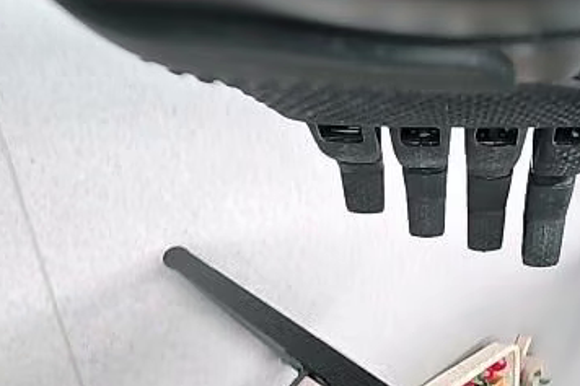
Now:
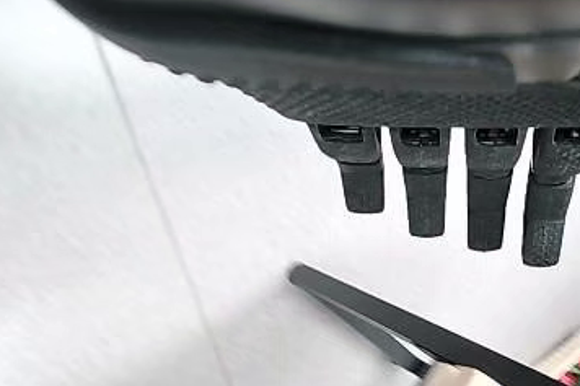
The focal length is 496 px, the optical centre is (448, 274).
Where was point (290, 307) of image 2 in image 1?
[162, 292]
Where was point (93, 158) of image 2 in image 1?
out of view
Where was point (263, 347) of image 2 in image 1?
[124, 333]
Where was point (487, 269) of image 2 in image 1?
[396, 274]
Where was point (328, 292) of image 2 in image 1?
[205, 281]
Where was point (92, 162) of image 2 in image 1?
out of view
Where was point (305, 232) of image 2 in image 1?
[190, 212]
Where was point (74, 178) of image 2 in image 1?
out of view
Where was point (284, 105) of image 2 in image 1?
on the gripper
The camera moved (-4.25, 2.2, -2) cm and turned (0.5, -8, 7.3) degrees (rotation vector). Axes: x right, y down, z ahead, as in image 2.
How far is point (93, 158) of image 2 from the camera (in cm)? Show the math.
Same point in image 1: out of view, so can't triangulate
Estimated depth ≈ 49.8 cm
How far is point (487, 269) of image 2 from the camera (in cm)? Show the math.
Same point in image 1: (396, 274)
Lens distortion: small
With the camera's turn undone = (396, 274) rotated by (-0.5, 8, -7.3) degrees = (466, 280)
Parallax in x = 466 − 487 = -21 px
Pixels from centre = 466 − 448 = 18 px
Depth = (focal length × move right − pixels from centre × move ahead) ÷ parallax = (496 × (-4.25) − 18 × (-2)) ÷ (-21) = (-2108 − (-36)) ÷ (-21) = -2072 ÷ (-21) = 98.7 cm
